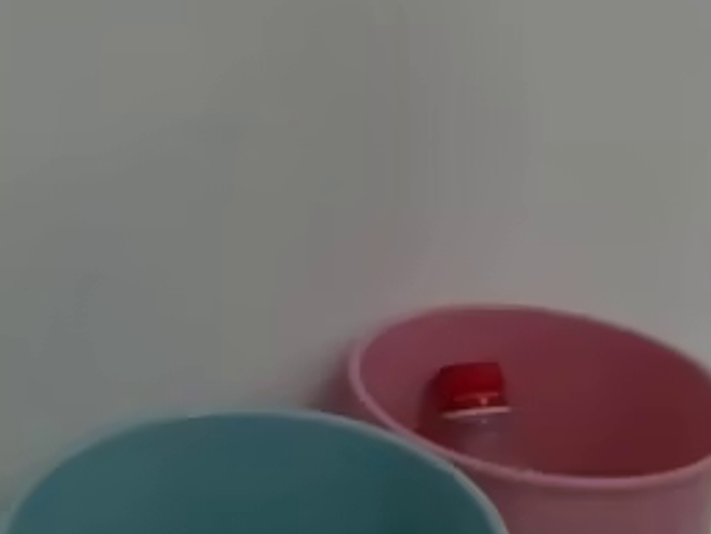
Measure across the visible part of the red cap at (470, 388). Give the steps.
Real size ≈ 3.7 cm
Edge pixels: (430, 393), (504, 384)
Apparent size = √((504 - 430)² + (393 - 384)²) = 75 px
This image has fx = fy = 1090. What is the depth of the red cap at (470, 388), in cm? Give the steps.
Depth = focal length · real size / apparent size = 1090 · 3.7 / 75 = 53.8 cm
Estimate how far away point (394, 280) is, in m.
0.52
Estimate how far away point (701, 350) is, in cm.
80.8
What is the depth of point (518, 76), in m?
0.55
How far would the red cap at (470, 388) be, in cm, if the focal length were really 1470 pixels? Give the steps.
Depth = focal length · real size / apparent size = 1470 · 3.7 / 75 = 72.5 cm
